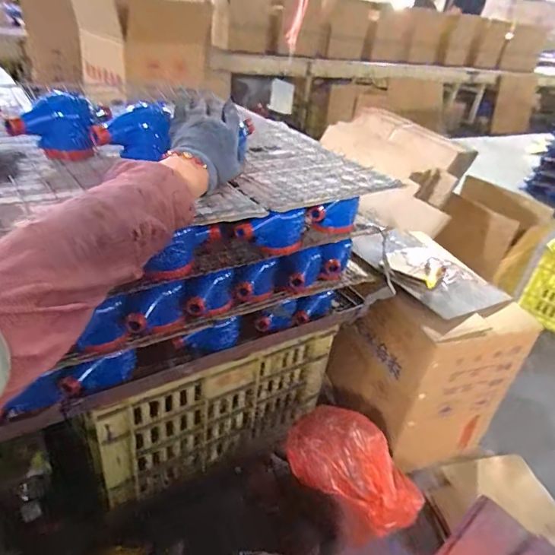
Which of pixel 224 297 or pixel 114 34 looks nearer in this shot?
pixel 224 297

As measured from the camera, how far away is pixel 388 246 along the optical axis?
118.1 cm

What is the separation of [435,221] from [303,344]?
2.943 ft

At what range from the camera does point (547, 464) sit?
4.176ft

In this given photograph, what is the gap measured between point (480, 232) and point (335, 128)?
116.5 cm

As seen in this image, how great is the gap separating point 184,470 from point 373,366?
1.774 feet

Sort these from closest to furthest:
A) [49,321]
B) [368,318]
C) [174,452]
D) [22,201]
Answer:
[49,321] → [22,201] → [174,452] → [368,318]

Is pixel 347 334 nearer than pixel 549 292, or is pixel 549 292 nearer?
pixel 347 334

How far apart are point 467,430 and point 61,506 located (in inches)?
37.62

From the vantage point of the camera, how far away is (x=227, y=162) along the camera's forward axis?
57.9 cm

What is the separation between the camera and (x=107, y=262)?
377 millimetres

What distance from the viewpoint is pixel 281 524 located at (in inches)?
38.69

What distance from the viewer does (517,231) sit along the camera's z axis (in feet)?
5.495

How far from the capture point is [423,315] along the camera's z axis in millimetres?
953

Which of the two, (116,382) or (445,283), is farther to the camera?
(445,283)

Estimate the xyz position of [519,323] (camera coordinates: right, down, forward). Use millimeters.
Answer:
(545, 103, 972)

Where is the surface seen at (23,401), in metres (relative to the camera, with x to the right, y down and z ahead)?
(-0.337, 0.165, 0.575)

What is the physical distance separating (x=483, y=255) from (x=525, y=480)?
0.917 m

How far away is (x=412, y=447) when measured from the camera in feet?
3.525

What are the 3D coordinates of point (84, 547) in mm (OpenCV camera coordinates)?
(-364, 508, 815)

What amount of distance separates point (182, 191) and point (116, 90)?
2298 mm

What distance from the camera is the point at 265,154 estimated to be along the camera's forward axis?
84.4 cm

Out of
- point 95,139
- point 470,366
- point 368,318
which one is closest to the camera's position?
point 95,139
